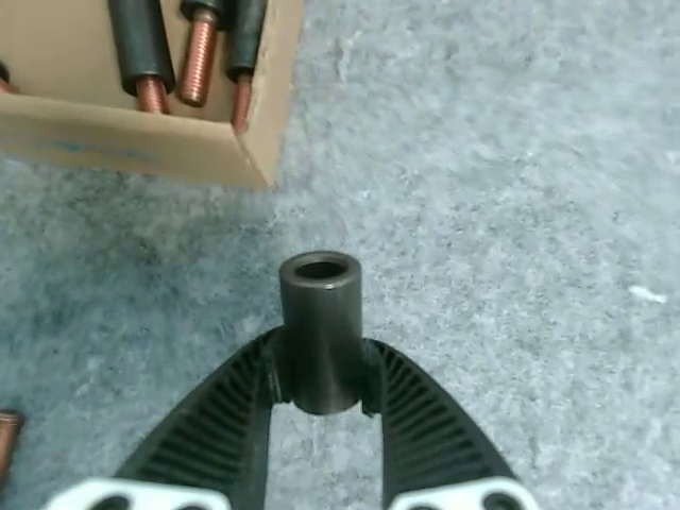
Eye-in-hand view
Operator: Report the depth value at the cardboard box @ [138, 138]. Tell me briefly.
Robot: Looks like 13.2 cm.
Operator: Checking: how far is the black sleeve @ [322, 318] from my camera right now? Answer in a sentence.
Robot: Its depth is about 10.5 cm.
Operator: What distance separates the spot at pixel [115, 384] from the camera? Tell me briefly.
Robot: Roughly 16.6 cm from the viewpoint.
